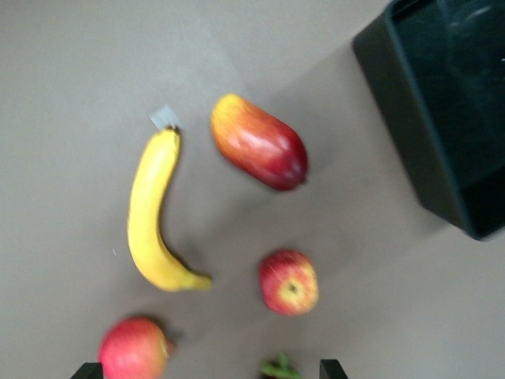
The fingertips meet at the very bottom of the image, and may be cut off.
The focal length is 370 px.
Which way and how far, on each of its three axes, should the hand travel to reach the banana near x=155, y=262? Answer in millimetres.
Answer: 80 to the left, 7 up and 239 forward
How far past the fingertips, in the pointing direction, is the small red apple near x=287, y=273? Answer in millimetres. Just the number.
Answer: 234
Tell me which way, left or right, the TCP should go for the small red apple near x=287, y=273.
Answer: right
